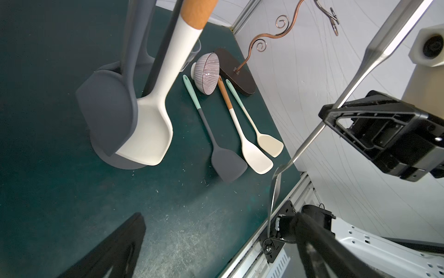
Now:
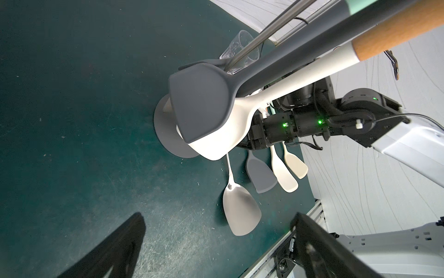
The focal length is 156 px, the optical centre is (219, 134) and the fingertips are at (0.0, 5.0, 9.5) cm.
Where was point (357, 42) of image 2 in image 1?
[182, 11]
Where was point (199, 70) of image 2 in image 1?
[96, 79]
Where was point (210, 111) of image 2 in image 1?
[117, 118]
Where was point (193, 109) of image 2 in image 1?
[102, 120]
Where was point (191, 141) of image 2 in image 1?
[113, 153]
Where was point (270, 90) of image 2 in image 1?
[158, 82]
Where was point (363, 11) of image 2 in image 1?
out of view
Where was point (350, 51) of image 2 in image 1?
[182, 22]
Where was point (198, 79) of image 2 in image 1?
[98, 88]
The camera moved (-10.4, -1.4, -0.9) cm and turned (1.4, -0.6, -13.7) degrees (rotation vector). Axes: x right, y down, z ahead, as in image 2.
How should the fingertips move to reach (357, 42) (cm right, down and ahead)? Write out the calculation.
In image 1: (182, 11)
Lens distortion: small
Without the rotation = (182, 11) rotated by (-1.4, 0.6, 13.7) degrees = (213, 12)
Shift in x = 213 − 357 = -144 px
Pixels from centre = 213 − 219 = -6 px
Depth = (focal length × move right − pixels from centre × move ahead) / shift = (156 × (-10.4) − (-6) × (-0.9)) / (-144) = (-1622.4 − 5.4) / (-144) = -1627.8 / (-144) = 11.3 cm
Right of the camera ≈ 10.1 cm
Down from the camera ≈ -6.2 cm
Offset = (right, down, depth) − fingertips = (10.1, -6.2, 11.3) − (0.0, 5.0, 9.5) = (10.1, -11.2, 1.8) cm
Between the fingers? no
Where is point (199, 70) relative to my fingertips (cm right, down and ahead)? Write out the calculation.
In image 1: (96, 79)
Lens distortion: small
Without the rotation = (96, 79) rotated by (-1.4, 0.6, 13.7) degrees = (116, 57)
Shift in x = 116 − 199 = -83 px
Pixels from centre = 116 − 219 = -103 px
Depth = (focal length × move right − pixels from centre × move ahead) / shift = (156 × (-10.4) − (-103) × (-0.9)) / (-83) = (-1622.4 − 92.7) / (-83) = -1715.1 / (-83) = 20.7 cm
Right of the camera ≈ -2.6 cm
Down from the camera ≈ -7.9 cm
Offset = (right, down, depth) − fingertips = (-2.6, -7.9, 20.7) − (0.0, 5.0, 9.5) = (-2.6, -12.9, 11.2) cm
Between the fingers? no
